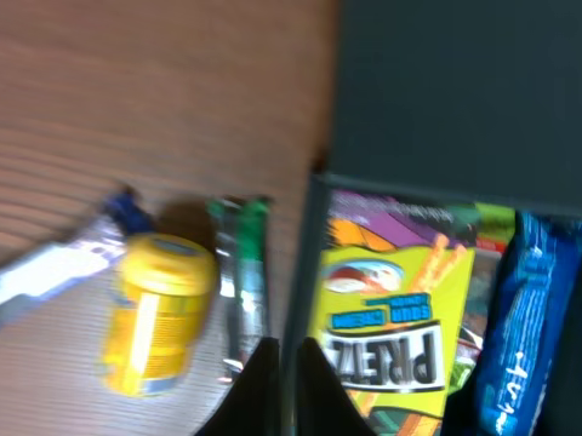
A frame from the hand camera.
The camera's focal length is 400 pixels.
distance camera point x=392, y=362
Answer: I'd estimate 8.3 in.
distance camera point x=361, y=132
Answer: I'd estimate 7.8 in.
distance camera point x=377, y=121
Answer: I'd estimate 7.9 in.
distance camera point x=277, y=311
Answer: I'd estimate 11.5 in.
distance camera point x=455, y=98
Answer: I'd estimate 8.4 in.
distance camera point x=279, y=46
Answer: I'd estimate 10.1 in.
